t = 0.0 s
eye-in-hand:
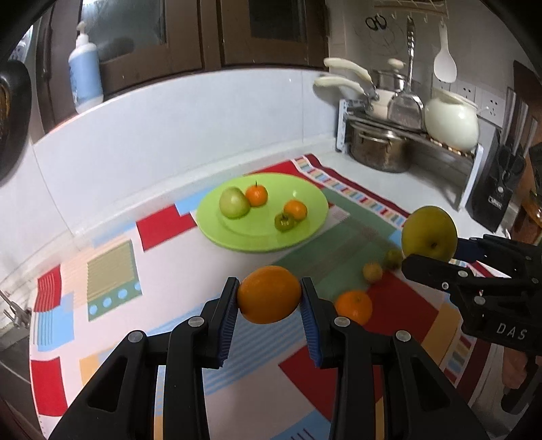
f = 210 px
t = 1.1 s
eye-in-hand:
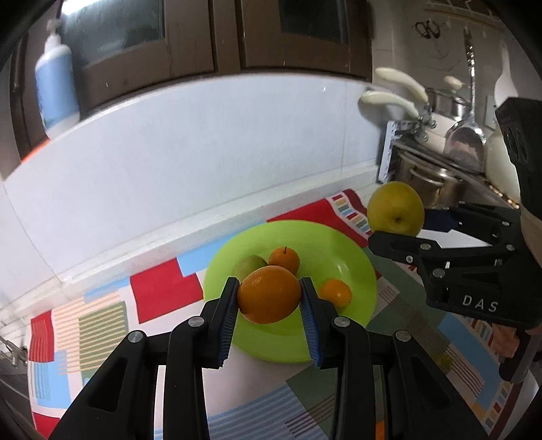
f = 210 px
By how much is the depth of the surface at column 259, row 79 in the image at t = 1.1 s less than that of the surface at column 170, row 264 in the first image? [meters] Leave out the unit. 0.048
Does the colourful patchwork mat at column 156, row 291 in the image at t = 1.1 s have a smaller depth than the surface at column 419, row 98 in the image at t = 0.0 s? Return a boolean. True
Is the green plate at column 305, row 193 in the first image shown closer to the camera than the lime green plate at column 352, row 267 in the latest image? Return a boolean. False
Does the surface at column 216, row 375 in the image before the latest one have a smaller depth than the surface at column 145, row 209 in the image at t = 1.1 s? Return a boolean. True
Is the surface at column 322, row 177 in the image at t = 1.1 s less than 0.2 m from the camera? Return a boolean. False
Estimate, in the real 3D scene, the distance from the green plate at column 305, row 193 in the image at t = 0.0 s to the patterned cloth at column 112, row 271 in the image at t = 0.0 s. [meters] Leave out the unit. 0.369
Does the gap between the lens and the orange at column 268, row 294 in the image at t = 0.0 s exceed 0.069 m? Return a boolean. True
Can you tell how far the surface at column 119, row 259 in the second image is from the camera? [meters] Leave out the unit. 0.258
